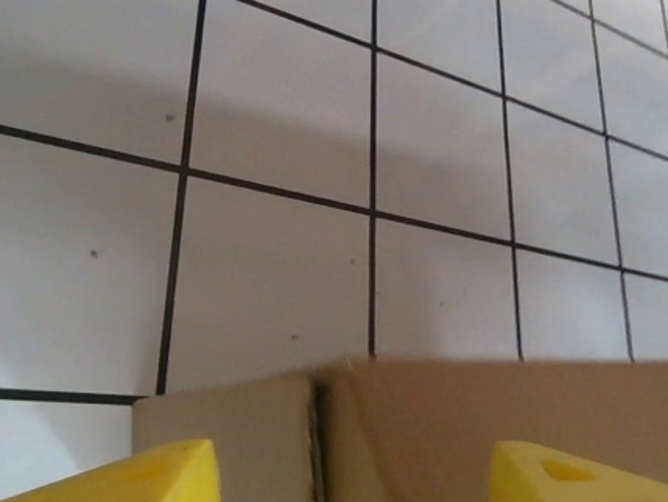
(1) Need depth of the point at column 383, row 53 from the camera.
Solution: 0.352 meters.
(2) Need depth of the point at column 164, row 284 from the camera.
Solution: 0.259 meters.
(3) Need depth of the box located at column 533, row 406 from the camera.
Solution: 0.139 meters.
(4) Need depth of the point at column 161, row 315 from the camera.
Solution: 0.255 meters.
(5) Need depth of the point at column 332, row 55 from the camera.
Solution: 0.333 meters.
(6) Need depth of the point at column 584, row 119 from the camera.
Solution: 0.433 meters.
